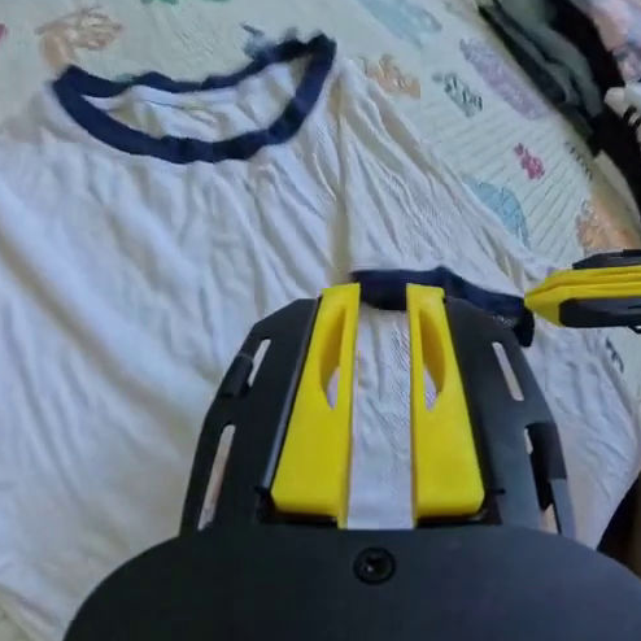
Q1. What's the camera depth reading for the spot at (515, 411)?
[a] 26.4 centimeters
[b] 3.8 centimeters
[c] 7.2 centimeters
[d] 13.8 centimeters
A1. [c]

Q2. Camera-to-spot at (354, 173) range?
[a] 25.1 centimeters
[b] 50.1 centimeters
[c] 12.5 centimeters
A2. [a]

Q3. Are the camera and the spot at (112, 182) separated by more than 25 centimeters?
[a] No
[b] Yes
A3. [a]

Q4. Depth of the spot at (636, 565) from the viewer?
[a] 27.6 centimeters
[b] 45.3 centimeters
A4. [a]

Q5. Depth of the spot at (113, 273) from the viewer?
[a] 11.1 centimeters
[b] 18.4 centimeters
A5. [b]

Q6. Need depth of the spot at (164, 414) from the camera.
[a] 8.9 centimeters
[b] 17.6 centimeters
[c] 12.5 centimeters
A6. [b]

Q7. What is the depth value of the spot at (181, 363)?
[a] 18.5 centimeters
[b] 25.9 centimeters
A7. [a]

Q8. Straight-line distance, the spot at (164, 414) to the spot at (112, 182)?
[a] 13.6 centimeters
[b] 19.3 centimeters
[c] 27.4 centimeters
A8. [a]

